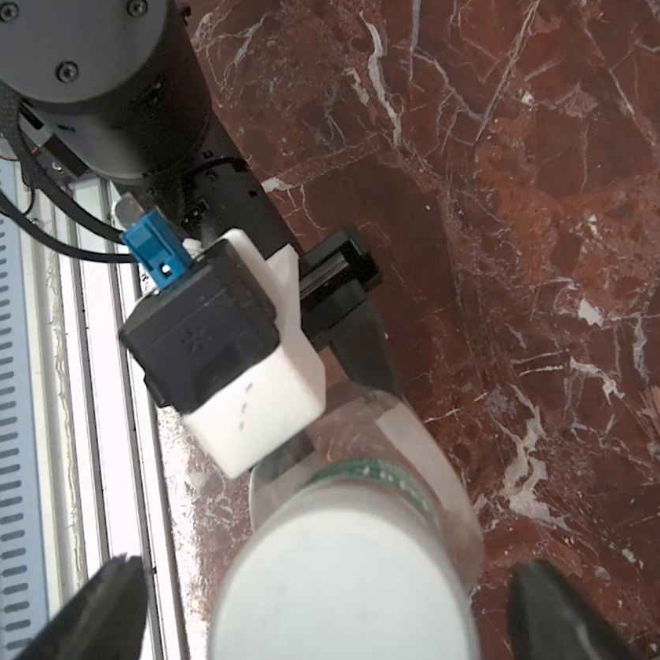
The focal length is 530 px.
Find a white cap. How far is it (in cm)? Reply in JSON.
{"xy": [343, 630], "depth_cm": 7.7}
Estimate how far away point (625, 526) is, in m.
0.365
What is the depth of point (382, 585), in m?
0.077
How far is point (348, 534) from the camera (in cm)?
7.8
